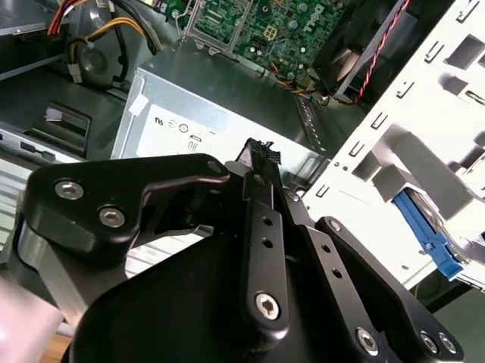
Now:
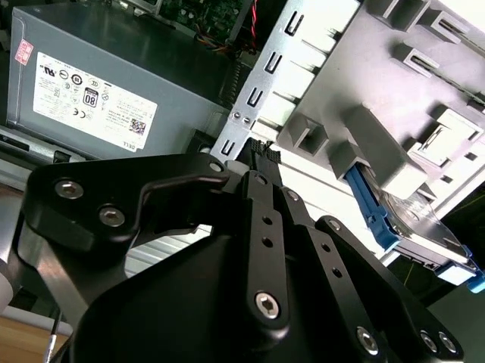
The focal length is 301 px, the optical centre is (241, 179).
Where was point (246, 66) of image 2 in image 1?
[305, 97]
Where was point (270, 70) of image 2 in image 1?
[375, 127]
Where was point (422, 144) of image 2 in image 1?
[466, 169]
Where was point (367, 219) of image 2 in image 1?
[424, 246]
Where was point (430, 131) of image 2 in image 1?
[474, 157]
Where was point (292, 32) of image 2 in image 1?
[400, 96]
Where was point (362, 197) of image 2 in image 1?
[416, 222]
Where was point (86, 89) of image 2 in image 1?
[190, 136]
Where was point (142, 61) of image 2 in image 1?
[243, 111]
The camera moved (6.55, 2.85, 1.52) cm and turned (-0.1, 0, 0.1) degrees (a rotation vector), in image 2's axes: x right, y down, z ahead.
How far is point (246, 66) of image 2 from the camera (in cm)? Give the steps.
Match in image 1: (305, 97)
Lens distortion: small
With the camera's turn undone = (305, 97) rotated by (0.1, 0, -0.1) degrees = (305, 96)
Parallax in x = 305 - 246 = 59 px
Pixels from centre = 305 - 241 = 64 px
Depth = (focal length * move right - pixels from centre * move ahead) / parallax = (301 * 6.55 - 64 * 1.52) / 59 = (1971.55 - 97.28) / 59 = 1874.27 / 59 = 31.8 cm
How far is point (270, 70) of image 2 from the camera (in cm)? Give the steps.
Match in image 1: (375, 127)
Lens distortion: small
With the camera's turn undone = (375, 127) rotated by (0.1, 0, -0.1) degrees = (375, 126)
Parallax in x = 375 - 270 = 105 px
Pixels from centre = 375 - 241 = 134 px
Depth = (focal length * move right - pixels from centre * move ahead) / parallax = (301 * 6.55 - 134 * 1.52) / 105 = (1971.55 - 203.68) / 105 = 1767.87 / 105 = 16.8 cm
